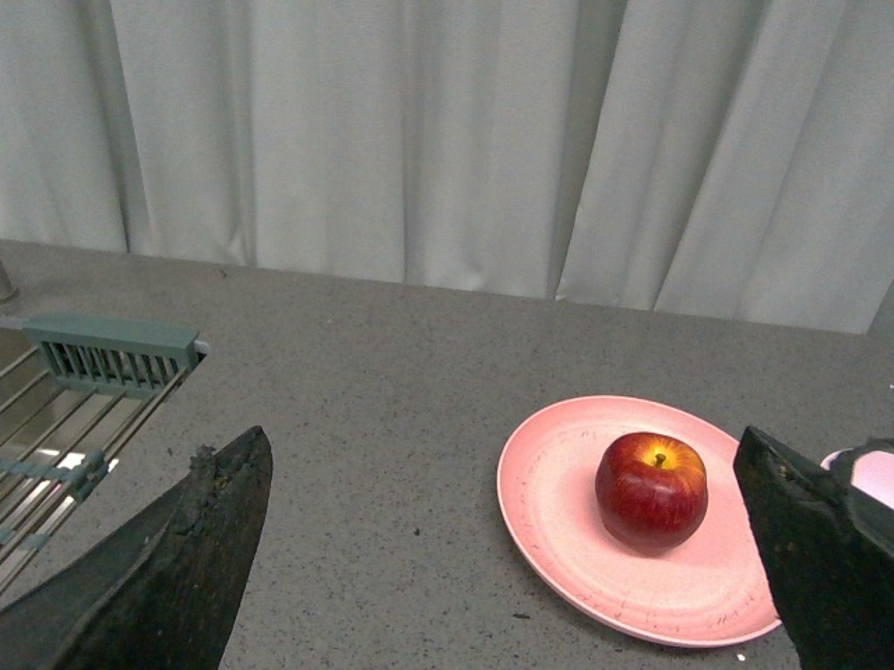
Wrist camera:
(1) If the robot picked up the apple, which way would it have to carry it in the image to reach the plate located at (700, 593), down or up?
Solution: down
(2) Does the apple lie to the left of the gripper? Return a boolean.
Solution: false
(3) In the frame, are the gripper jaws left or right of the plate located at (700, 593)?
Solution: left
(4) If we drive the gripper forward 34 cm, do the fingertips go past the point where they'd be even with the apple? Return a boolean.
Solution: true
